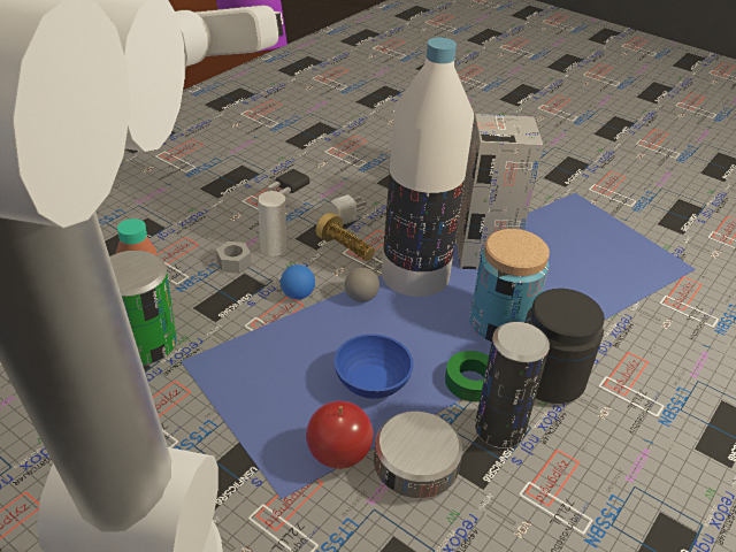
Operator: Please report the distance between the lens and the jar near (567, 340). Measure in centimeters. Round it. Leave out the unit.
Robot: 79
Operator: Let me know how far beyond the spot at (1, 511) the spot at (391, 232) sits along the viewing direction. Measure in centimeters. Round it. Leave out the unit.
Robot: 22
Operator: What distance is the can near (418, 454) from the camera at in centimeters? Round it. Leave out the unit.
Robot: 75
